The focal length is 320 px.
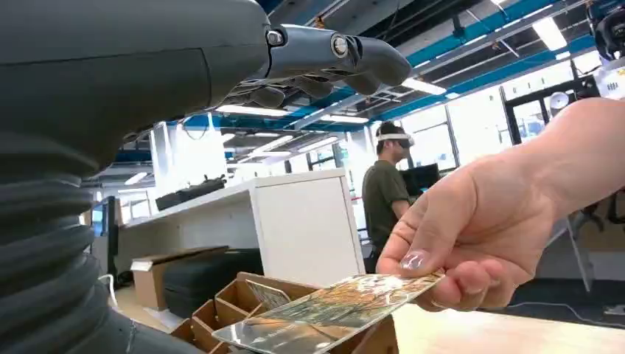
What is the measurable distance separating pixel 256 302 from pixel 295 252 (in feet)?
0.635

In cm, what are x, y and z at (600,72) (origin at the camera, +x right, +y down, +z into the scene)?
(122.4, -45.9, 135.1)

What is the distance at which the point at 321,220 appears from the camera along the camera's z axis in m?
0.538

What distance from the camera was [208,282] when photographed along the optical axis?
597mm

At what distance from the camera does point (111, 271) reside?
109.7 cm

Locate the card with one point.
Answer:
(332, 313)

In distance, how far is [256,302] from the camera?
299 millimetres

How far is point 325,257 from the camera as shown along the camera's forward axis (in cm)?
52.9

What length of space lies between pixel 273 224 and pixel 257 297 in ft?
0.608

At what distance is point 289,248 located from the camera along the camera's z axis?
48.7 cm

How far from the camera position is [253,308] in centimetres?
30.2

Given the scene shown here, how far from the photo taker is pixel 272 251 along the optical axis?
0.467 m

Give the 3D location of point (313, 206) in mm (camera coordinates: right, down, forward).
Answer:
(-6, 47, 532)

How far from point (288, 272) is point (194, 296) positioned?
0.226 metres
